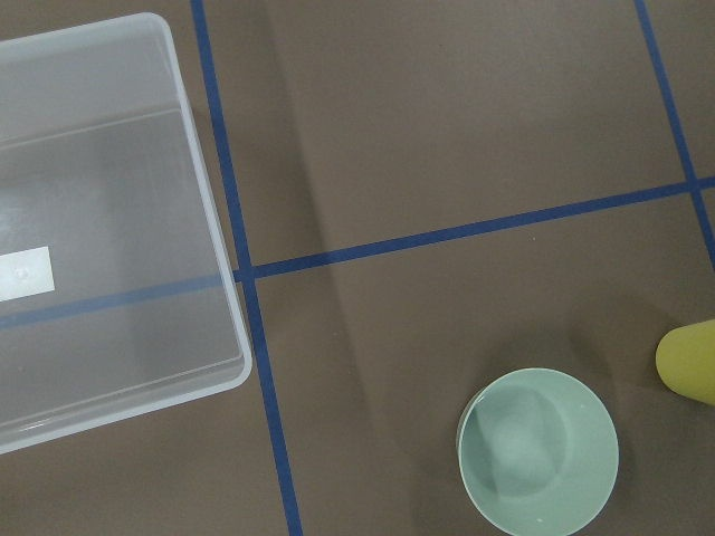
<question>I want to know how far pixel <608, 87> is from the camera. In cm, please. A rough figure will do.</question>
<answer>46 cm</answer>
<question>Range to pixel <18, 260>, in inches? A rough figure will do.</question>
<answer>15 in</answer>
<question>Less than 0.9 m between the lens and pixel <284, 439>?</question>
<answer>yes</answer>
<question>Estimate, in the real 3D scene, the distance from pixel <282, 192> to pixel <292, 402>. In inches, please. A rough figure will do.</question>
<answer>7 in</answer>
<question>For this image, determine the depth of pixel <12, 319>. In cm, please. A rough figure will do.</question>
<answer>39 cm</answer>
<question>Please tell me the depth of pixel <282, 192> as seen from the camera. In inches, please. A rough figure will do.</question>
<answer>17 in</answer>
